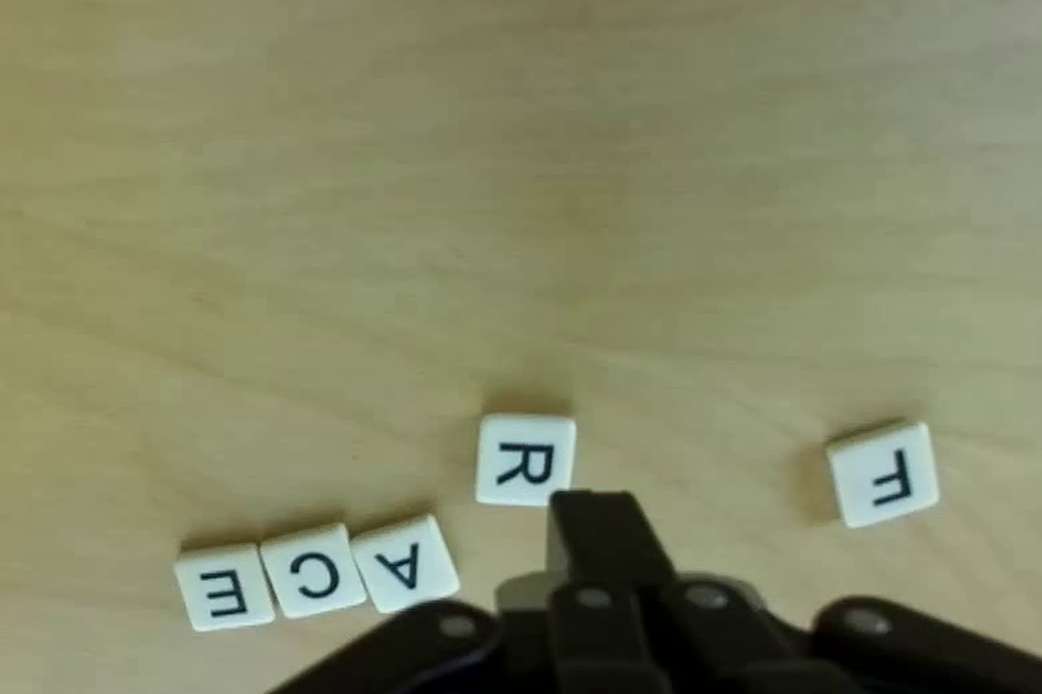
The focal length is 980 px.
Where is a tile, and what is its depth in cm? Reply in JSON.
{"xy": [400, 553], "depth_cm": 20.4}
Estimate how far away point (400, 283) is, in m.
0.19
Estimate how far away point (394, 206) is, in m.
0.18
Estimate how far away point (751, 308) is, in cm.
18.6
